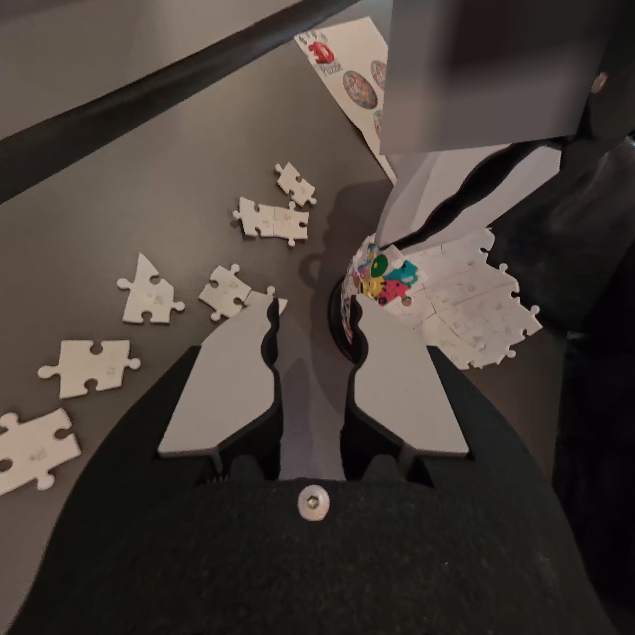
1. Tell me the distance from the camera to the black stand @ (335, 326).
1. 22.0 centimeters
2. 8.8 centimeters
3. 5.6 centimeters
4. 13.9 centimeters
1. 22.0 centimeters
2. ok so pixel (72, 355) and the leaflet @ (343, 62), which one is further away from the camera in this shot
1. pixel (72, 355)
2. the leaflet @ (343, 62)
2. the leaflet @ (343, 62)
3. What's the depth to the grey counter @ (172, 172)?
1. 29.0 centimeters
2. 18.0 centimeters
3. 6.9 centimeters
4. 11.1 centimeters
2. 18.0 centimeters
